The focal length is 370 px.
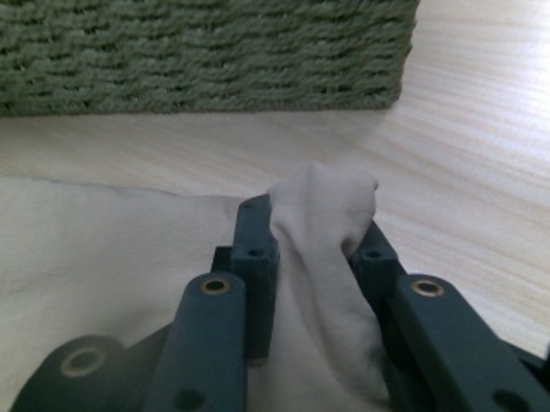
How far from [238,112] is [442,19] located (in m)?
0.133

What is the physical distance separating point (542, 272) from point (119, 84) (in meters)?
0.201

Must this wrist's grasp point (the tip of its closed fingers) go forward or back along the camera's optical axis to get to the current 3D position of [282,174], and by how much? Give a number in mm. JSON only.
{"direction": "forward", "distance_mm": 60}

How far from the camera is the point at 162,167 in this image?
0.183 meters

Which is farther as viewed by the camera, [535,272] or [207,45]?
[207,45]

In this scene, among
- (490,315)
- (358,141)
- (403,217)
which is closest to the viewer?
(490,315)

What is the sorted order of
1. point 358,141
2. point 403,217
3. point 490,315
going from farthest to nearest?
point 358,141
point 403,217
point 490,315

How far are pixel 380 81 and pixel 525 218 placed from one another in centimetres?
8.3

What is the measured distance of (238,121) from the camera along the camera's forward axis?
0.193 meters

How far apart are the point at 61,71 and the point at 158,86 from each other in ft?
0.158

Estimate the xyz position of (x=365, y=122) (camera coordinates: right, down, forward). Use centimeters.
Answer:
(4.4, -4.1, 18.4)

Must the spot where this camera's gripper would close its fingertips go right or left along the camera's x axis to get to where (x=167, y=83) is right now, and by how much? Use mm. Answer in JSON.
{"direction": "left", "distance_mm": 58}

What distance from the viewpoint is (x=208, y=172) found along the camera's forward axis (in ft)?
0.584

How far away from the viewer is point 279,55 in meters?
0.162

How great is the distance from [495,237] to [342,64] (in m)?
0.095

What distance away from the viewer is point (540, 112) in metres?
0.177

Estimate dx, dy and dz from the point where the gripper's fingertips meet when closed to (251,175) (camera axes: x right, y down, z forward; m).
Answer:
(-0.017, -0.020, 0.062)

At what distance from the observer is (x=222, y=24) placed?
0.151 m

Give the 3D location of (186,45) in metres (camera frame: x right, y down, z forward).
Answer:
(-0.039, -0.070, 0.161)

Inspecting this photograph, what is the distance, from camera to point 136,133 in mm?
196

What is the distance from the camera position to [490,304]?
0.444ft

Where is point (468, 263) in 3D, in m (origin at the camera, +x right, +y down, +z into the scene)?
(0.074, 0.022, 0.144)

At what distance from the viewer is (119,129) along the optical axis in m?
0.199

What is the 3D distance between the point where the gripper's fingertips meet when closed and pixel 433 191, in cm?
7.9

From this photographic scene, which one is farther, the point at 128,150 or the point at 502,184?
the point at 128,150

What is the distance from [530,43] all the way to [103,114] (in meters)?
0.234

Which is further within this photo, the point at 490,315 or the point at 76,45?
the point at 76,45
